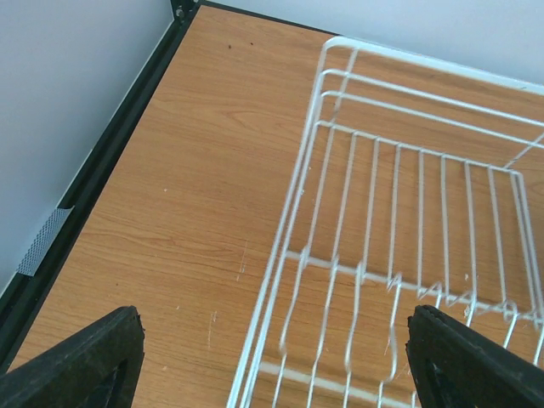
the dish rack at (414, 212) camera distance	39.8 centimeters
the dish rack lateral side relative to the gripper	right
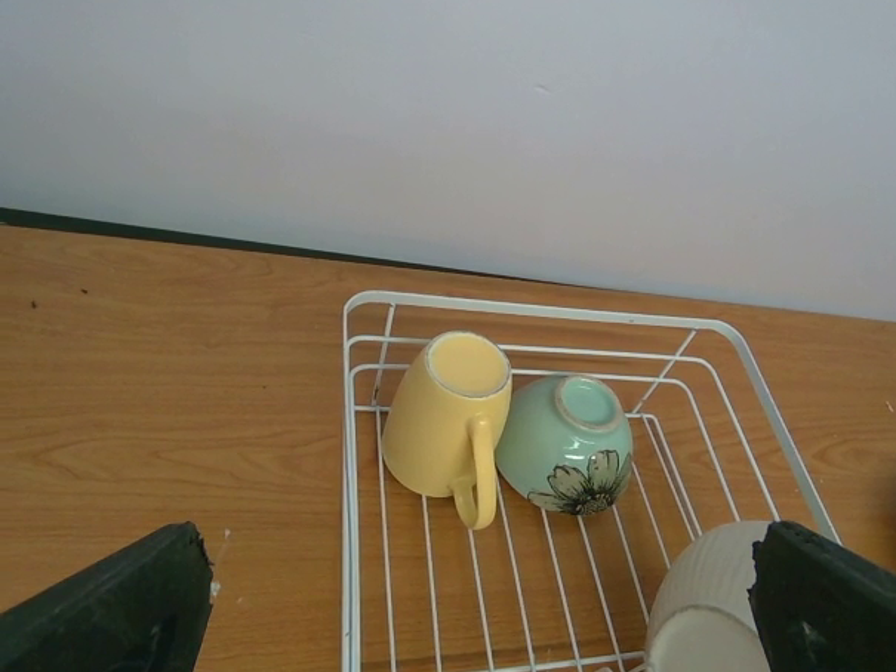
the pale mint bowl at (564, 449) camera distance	42.0 centimeters
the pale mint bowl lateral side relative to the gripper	right
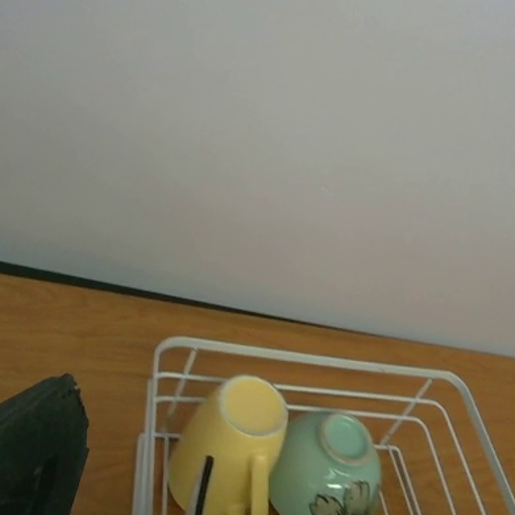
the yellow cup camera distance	37.4 centimeters
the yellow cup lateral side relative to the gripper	left
